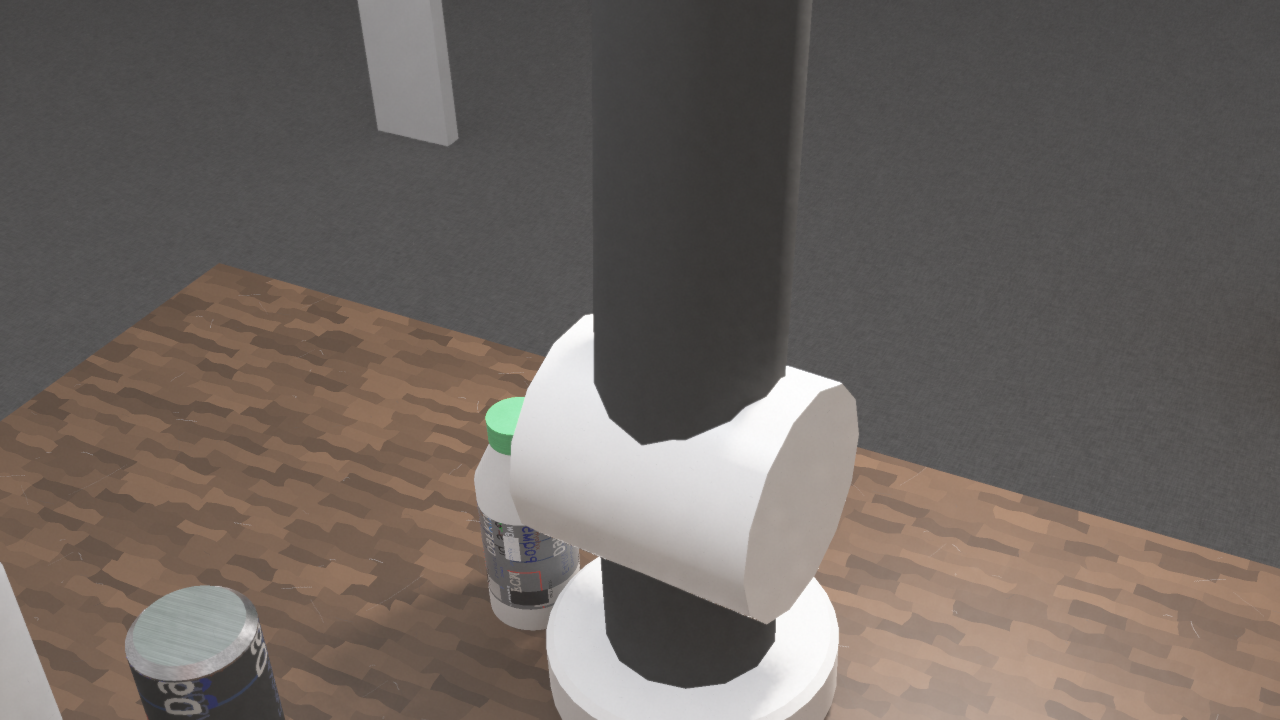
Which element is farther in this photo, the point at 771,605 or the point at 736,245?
the point at 771,605

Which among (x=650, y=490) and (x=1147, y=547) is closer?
(x=650, y=490)

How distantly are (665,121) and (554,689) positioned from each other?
0.307 m

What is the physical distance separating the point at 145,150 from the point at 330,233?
55.4 cm

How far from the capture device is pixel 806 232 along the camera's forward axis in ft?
8.773

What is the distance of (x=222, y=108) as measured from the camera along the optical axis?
3176 mm

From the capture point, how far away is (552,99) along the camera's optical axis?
3.146 meters

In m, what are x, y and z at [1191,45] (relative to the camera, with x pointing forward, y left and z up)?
(3.230, -1.170, 0.667)

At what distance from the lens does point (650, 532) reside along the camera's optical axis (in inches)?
25.06

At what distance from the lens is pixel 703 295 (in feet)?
1.943

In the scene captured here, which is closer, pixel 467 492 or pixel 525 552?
pixel 525 552

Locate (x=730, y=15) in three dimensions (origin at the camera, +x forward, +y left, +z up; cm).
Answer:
(53.6, -3.2, 12.1)

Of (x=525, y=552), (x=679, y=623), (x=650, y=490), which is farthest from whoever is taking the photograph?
(x=525, y=552)

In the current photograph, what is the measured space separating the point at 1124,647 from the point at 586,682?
0.273 meters

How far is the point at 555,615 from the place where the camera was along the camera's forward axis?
2.461ft

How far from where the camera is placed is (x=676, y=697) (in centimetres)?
70.3

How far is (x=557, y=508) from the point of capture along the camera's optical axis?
25.99 inches

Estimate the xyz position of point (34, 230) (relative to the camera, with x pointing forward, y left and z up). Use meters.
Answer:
(2.792, 1.110, 0.237)

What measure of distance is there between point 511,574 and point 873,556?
0.199 m

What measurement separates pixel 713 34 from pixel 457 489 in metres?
0.417

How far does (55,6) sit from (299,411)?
3098 millimetres

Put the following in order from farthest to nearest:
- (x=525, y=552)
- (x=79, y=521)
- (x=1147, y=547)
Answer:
(x=79, y=521) → (x=1147, y=547) → (x=525, y=552)

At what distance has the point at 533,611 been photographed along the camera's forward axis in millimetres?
783
